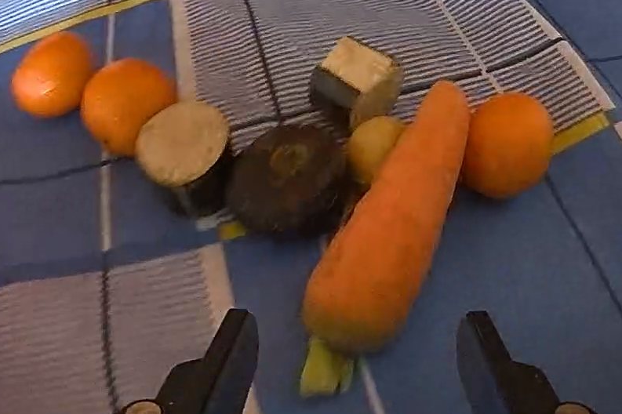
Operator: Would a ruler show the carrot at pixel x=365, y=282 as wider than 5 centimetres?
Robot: No
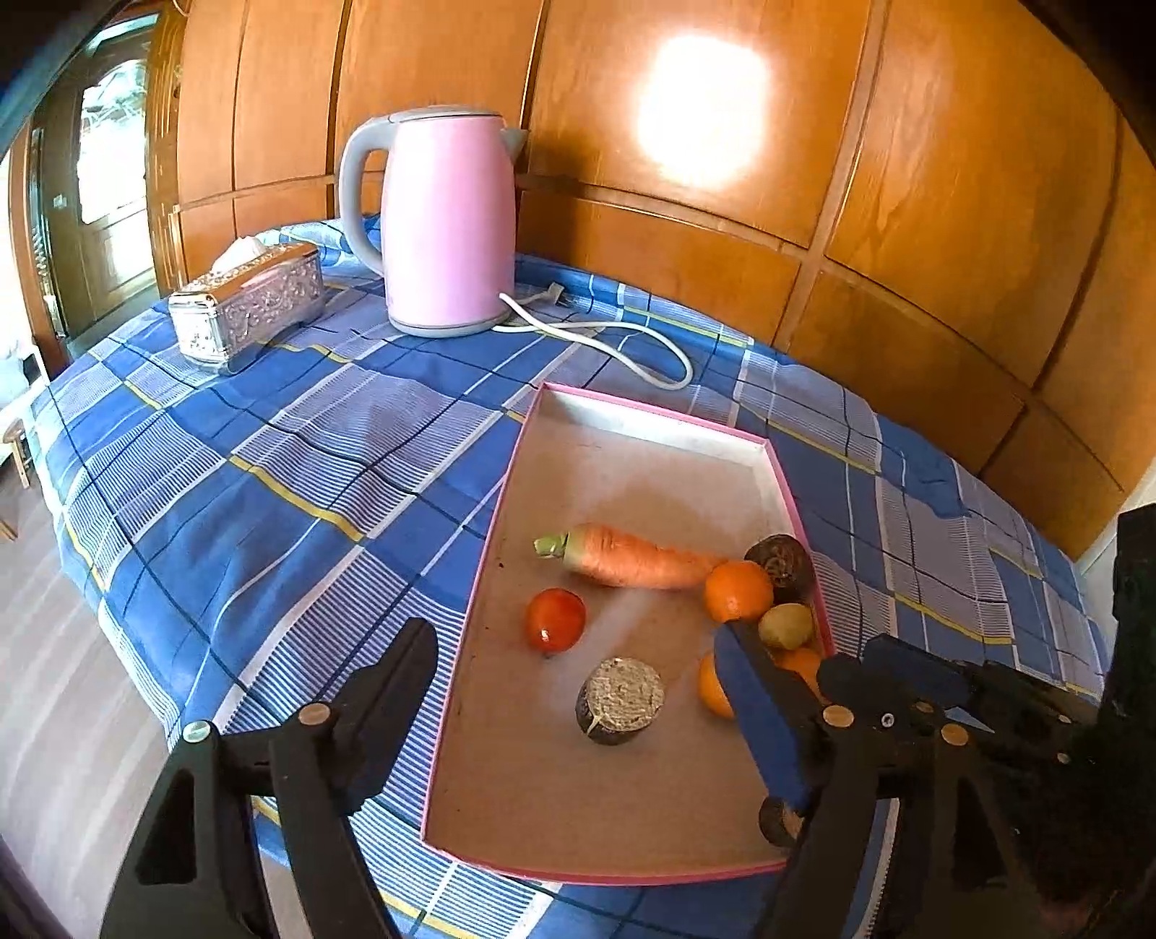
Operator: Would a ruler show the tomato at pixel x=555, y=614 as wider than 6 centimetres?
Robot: No
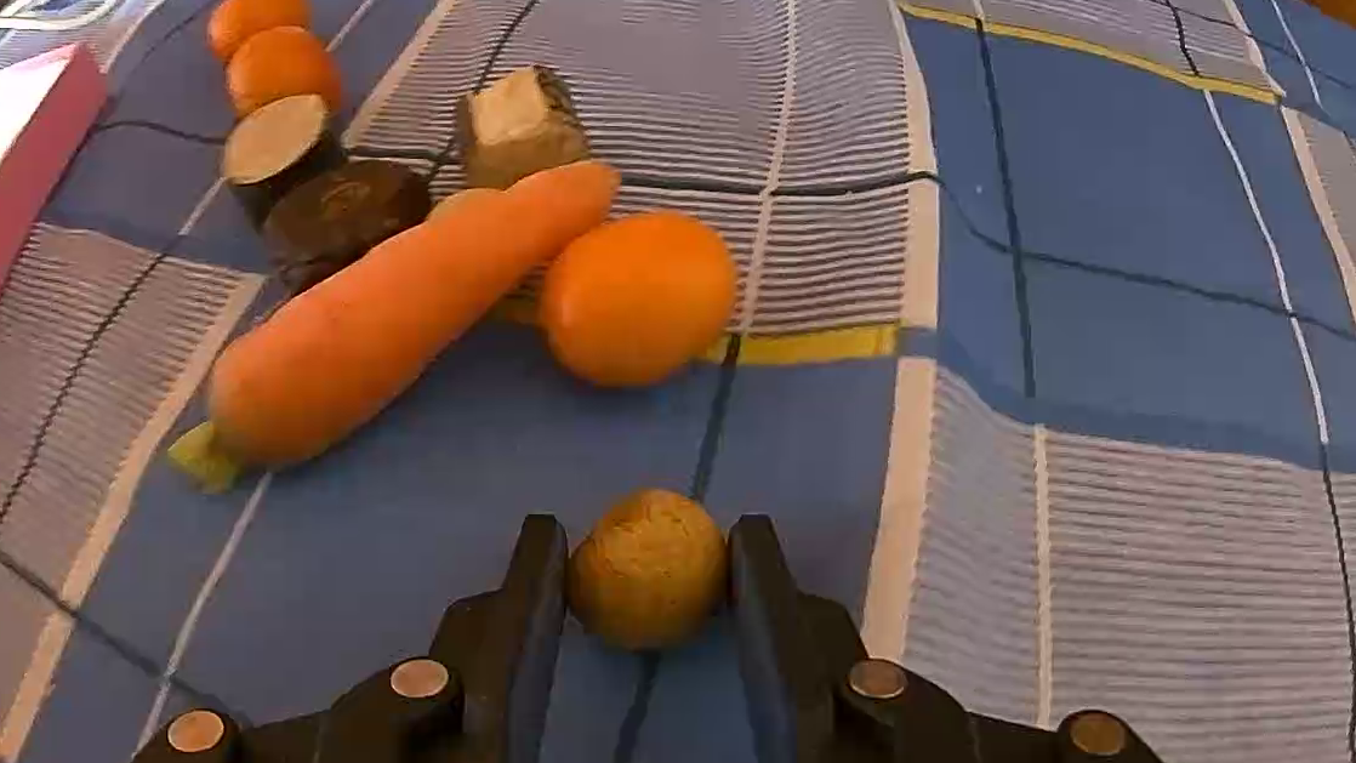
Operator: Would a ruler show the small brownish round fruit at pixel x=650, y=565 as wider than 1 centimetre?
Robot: Yes
